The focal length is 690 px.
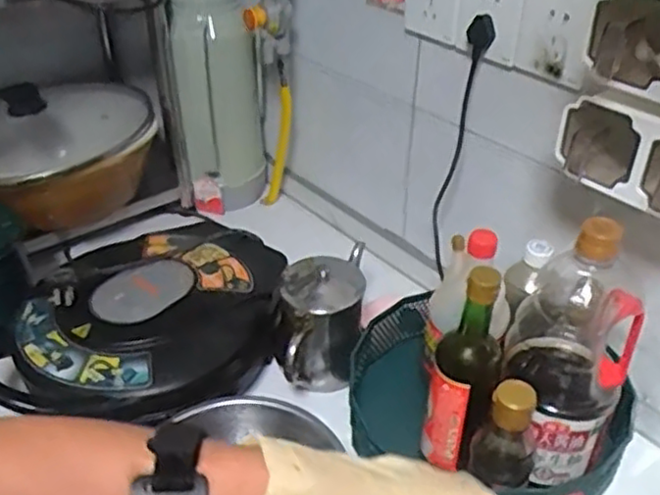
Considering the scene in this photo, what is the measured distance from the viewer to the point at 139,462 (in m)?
0.323

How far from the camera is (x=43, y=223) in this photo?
1009 mm

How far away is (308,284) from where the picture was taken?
833mm

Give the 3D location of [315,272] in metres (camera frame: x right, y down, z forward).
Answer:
(-0.018, 0.030, 0.828)

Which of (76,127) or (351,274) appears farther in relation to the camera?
(76,127)

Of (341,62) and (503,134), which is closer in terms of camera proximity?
(503,134)

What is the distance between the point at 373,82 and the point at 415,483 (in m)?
0.900

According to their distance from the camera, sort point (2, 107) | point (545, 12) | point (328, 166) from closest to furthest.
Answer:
point (545, 12), point (2, 107), point (328, 166)

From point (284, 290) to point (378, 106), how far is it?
1.524 feet

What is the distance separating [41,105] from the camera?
1.067m

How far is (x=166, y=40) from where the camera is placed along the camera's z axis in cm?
113.5

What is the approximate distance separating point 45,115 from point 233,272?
46.6 cm

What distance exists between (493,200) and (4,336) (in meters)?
0.617

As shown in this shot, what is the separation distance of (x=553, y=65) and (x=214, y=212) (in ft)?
2.129

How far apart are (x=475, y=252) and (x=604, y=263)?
152mm

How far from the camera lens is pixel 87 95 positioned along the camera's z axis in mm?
1139

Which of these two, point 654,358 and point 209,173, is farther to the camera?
point 209,173

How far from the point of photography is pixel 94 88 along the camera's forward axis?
1.179 m

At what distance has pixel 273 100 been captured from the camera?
1235 mm

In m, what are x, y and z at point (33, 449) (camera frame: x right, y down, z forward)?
(-0.139, 0.094, 0.315)

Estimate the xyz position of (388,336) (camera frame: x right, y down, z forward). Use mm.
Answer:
(76, 115, 884)

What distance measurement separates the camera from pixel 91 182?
0.986 metres

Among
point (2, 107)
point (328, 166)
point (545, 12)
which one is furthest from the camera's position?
point (328, 166)
